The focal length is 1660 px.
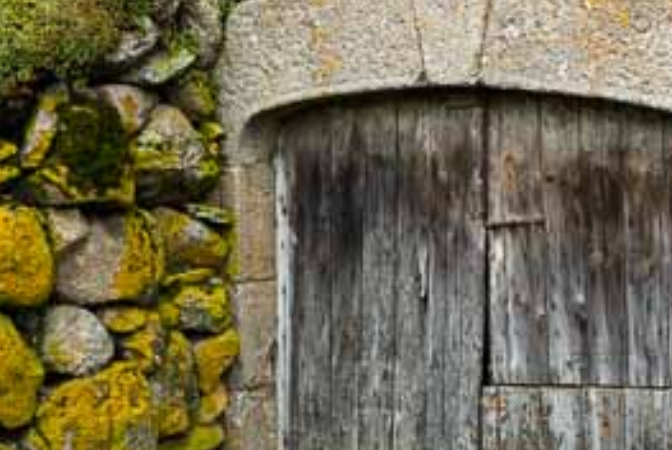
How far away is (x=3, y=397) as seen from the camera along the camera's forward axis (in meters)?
4.81

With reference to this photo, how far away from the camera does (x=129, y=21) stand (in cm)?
518

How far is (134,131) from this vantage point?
17.2 ft

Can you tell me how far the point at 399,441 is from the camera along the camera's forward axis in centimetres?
532

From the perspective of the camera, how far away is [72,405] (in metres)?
4.98

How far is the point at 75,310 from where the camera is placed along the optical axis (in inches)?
198

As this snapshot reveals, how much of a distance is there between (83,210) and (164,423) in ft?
2.39

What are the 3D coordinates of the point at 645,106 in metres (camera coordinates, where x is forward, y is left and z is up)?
(4.72, -0.86, 0.33)

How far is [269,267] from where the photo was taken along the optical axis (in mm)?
5553

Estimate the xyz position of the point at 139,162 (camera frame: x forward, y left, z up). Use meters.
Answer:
(5.23, 0.62, 0.20)

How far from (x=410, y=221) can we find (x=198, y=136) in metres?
0.73

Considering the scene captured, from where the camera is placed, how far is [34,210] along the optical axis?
4954 millimetres

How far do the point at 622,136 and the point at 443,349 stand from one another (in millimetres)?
866

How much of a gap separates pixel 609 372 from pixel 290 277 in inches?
45.9

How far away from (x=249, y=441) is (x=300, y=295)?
1.70ft

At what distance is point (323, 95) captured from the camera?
527cm

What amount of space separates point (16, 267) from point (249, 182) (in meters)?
0.96

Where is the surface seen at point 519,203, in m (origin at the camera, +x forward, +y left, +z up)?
(5.09, -0.56, 0.06)
